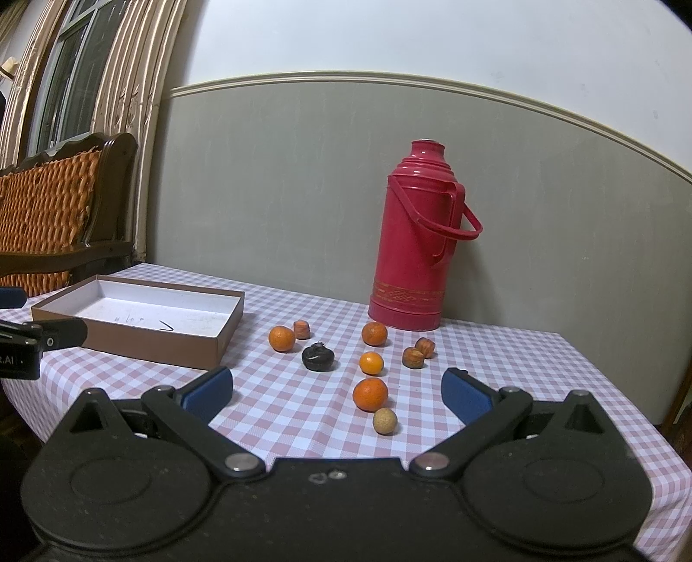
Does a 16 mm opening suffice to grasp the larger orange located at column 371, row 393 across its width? no
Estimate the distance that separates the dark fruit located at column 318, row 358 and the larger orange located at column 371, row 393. 105 mm
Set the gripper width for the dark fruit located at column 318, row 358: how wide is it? 44 mm
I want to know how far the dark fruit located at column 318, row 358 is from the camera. 417 mm
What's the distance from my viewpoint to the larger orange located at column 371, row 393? 335 mm
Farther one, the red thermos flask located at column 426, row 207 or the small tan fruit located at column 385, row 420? the red thermos flask
